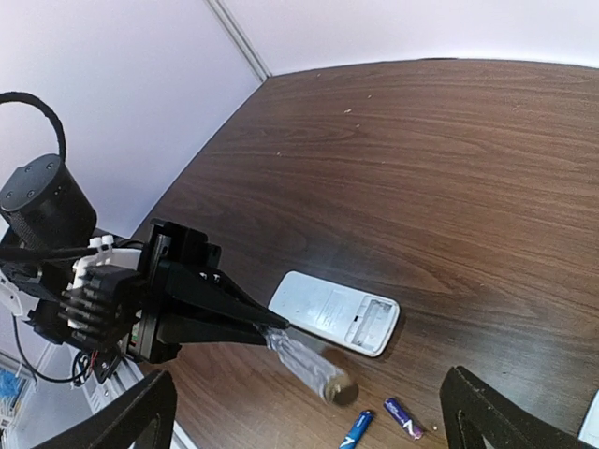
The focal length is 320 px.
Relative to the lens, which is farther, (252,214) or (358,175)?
(252,214)

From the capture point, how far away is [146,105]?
0.637 metres

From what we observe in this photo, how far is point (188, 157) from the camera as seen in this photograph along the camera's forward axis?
2.453 ft

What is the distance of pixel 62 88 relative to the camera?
0.485 metres

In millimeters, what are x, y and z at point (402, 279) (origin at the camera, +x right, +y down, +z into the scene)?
(96, 55, 296)

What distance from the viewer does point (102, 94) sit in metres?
0.555

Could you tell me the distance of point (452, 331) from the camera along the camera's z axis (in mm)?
243

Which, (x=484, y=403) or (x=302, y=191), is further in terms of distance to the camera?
(x=302, y=191)

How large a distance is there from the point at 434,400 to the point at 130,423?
23.2 centimetres

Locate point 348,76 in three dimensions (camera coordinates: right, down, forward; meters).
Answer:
(0.092, -0.303, 0.606)

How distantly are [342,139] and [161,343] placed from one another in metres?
0.390

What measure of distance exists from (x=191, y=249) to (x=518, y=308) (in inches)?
10.67

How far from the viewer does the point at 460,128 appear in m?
0.377

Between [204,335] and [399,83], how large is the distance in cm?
50.6

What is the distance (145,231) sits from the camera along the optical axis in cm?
63.1

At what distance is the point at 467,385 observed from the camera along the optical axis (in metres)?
0.076

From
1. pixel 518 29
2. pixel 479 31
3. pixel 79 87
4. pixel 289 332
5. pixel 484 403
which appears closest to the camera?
pixel 484 403
